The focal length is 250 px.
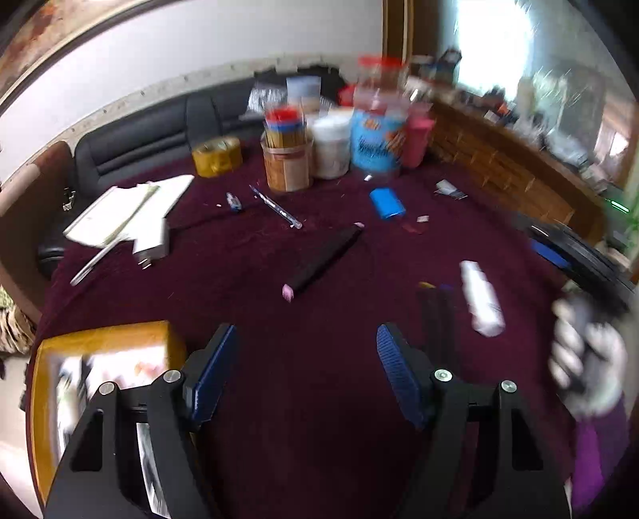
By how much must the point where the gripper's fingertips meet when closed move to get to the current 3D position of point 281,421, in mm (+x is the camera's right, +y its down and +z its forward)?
(-22, 99, 45)

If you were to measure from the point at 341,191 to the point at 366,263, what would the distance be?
159 mm

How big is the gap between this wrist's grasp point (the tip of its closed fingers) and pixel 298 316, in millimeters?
118

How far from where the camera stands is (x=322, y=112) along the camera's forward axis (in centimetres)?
40.4

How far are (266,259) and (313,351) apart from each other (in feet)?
0.429

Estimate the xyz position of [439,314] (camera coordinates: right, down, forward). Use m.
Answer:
(0.145, 0.057, 0.239)

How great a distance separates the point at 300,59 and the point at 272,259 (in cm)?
156.8

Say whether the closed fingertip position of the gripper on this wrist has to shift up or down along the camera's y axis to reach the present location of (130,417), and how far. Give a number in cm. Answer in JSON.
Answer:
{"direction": "down", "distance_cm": 1.7}

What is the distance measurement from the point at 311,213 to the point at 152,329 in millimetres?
262

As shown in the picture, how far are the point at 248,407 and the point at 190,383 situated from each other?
0.474 ft

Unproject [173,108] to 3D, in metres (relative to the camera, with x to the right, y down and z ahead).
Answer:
(-0.732, -0.842, 1.004)

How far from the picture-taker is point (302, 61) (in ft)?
3.909

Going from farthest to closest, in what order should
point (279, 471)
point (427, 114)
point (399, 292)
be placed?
point (427, 114)
point (399, 292)
point (279, 471)

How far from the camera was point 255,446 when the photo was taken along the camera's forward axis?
0.522 feet

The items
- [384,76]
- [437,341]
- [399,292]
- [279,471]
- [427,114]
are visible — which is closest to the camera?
[279,471]

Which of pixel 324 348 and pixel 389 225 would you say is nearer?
pixel 324 348

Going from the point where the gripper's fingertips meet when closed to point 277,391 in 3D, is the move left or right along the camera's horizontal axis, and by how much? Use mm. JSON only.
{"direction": "left", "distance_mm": 26}

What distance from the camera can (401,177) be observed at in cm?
43.1

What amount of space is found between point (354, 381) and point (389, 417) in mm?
47

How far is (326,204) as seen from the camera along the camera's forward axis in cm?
37.4

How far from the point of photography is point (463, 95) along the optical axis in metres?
0.841

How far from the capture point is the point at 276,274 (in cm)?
28.5

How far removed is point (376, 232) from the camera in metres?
0.330

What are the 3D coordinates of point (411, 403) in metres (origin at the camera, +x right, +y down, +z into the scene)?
(0.034, 0.046, 0.066)

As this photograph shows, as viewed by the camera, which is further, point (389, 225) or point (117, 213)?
point (117, 213)

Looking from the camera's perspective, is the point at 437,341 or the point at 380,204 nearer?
the point at 437,341

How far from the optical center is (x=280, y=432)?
0.555ft
